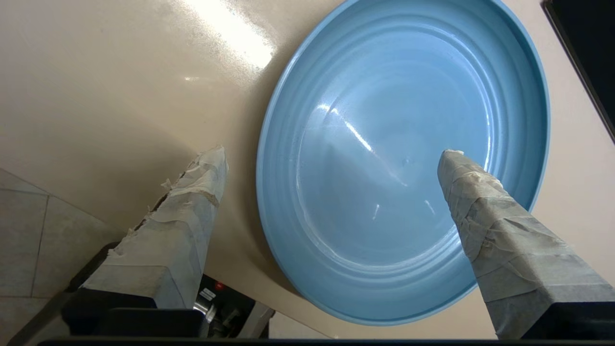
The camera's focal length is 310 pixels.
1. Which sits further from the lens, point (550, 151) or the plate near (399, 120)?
Point (550, 151).
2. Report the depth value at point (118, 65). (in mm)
~135 millimetres.
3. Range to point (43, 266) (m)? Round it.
~0.91 metres.
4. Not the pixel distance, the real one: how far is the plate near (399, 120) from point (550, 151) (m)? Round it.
~0.15 metres.
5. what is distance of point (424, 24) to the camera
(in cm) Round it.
~17 centimetres.
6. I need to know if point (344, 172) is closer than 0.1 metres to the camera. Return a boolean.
False
